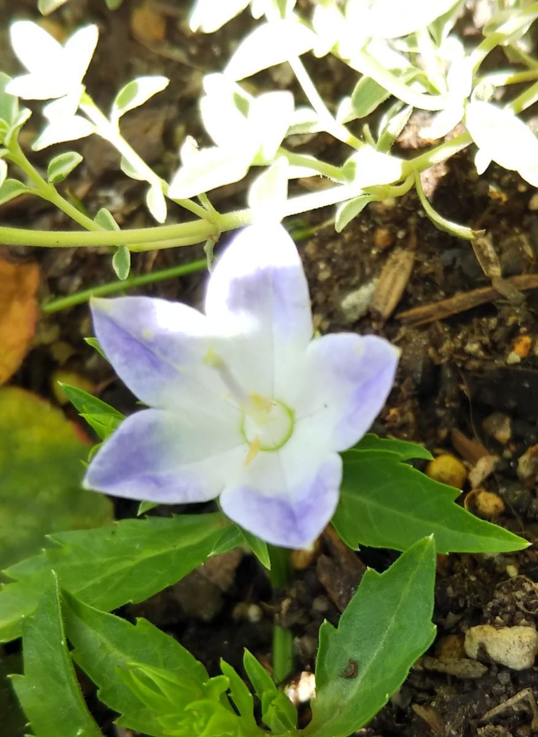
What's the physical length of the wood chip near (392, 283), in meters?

0.010 m

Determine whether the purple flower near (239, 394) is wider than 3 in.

no

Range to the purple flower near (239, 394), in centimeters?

11.7 cm

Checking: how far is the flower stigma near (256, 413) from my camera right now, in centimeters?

11.8 cm

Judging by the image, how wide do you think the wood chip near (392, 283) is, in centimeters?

0.4 cm

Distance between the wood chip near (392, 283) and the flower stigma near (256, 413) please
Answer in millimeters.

47 mm

